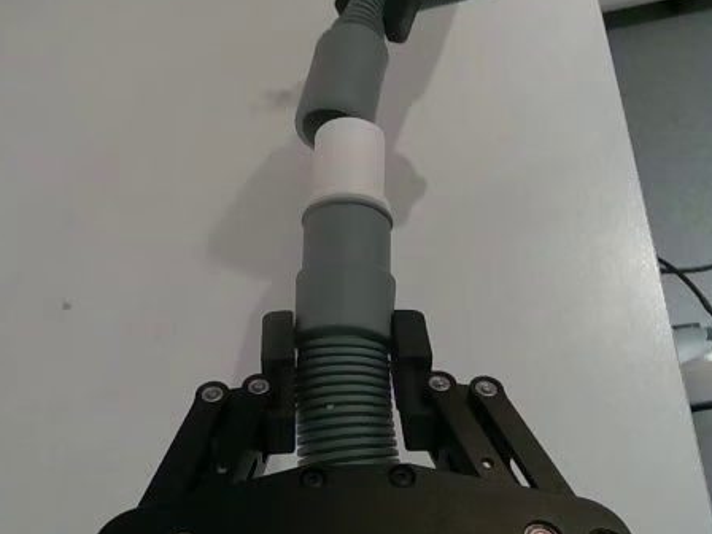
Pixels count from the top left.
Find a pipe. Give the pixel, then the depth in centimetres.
(345,409), 15.8 cm

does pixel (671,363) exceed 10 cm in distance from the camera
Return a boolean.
true

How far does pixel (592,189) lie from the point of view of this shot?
Roughly 32.5 cm.

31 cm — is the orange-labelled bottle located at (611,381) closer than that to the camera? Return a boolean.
I can't answer that: there isn't an orange-labelled bottle in the photo.

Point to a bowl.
I can't answer that: there isn't a bowl in the photo.

